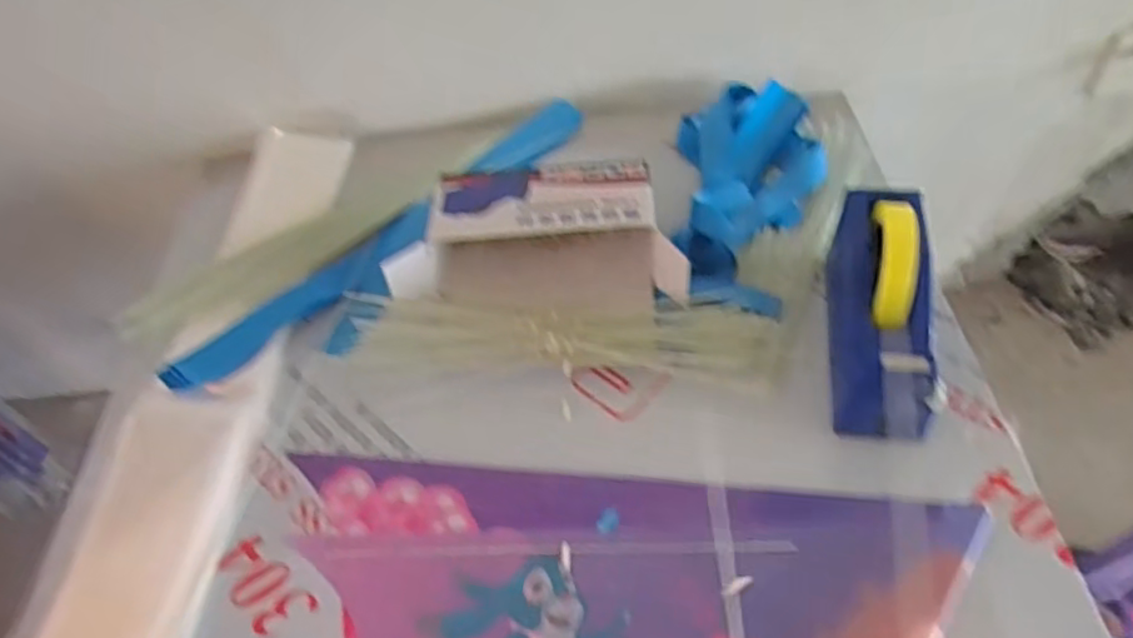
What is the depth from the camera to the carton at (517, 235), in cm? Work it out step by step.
Edge pixels: (387, 280), (688, 258)
Physical span parallel to the image plane ~ 29.4 cm
Apparent span = sqrt((688 - 387)**2 + (280 - 258)**2) = 302 px
Focal length ~ 750 px
Distance from the camera = focal length * physical span / apparent span = 750 * 29.4 / 302 = 73.0 cm
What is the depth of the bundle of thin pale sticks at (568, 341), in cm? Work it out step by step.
Edge pixels: (360, 332), (784, 349)
Physical span parallel to the image plane ~ 39.2 cm
Apparent span = sqrt((784 - 360)**2 + (349 - 332)**2) = 424 px
Distance from the camera = focal length * physical span / apparent span = 750 * 39.2 / 424 = 69.3 cm
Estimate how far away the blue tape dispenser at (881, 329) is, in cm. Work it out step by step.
Edge pixels: (875, 190), (885, 438)
Physical span parallel to the image plane ~ 20.1 cm
Apparent span = sqrt((885 - 875)**2 + (438 - 190)**2) = 248 px
Distance from the camera = focal length * physical span / apparent span = 750 * 20.1 / 248 = 60.8 cm
